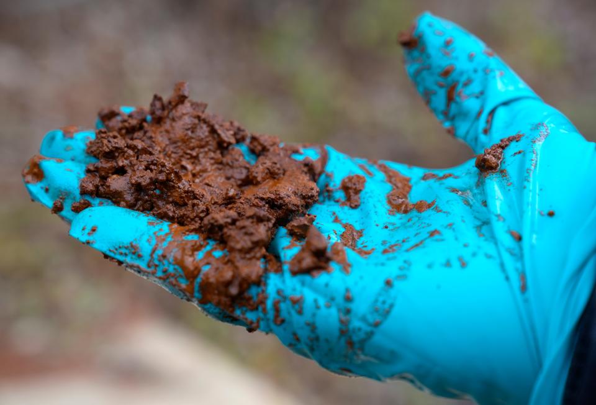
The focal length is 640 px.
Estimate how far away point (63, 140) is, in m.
0.22
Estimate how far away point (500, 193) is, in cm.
18.9
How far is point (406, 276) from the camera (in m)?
0.17
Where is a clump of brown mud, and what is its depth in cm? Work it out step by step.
Location: (205, 189)
Edge pixels: (100, 118), (313, 267)
Size in the image = √((313 - 100)² + (267 - 118)²) = 260 px
Physical size ≈ 8.5 cm
Distance = focal length × physical size / size in the image = 640 × 8.5 / 260 = 20.9 cm
